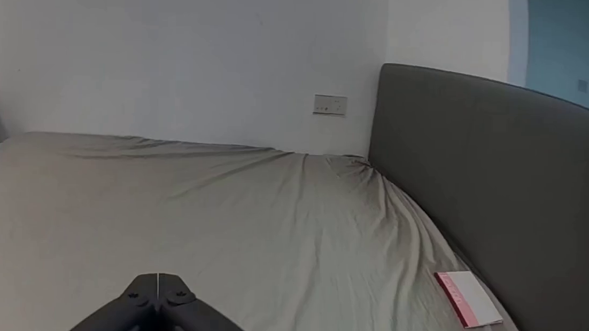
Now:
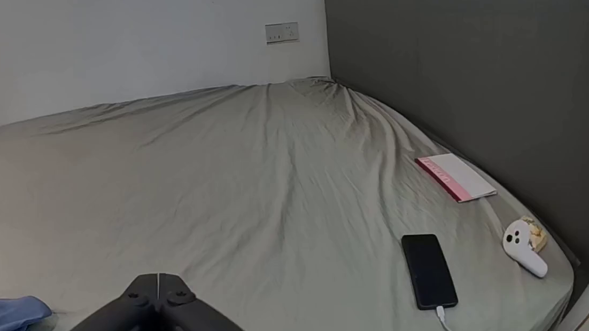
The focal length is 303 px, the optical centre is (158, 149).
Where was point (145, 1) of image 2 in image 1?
[202, 44]
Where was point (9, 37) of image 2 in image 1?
[58, 47]
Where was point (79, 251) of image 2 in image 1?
[88, 304]
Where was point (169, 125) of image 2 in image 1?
[201, 180]
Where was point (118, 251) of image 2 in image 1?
hidden
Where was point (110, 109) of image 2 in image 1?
[143, 144]
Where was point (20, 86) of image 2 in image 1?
[58, 98]
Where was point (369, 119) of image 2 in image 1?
[399, 219]
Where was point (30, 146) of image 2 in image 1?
[56, 165]
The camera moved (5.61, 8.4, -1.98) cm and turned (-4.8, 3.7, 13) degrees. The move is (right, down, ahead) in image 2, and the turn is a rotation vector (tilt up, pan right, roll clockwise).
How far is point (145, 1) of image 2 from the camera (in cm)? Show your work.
In image 1: (202, 44)
Lens distortion: too large to triangulate
Depth by eye ~ 139.8 cm
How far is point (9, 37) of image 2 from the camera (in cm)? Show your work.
In image 1: (58, 47)
Lens distortion: too large to triangulate
Depth by eye ~ 152.3 cm
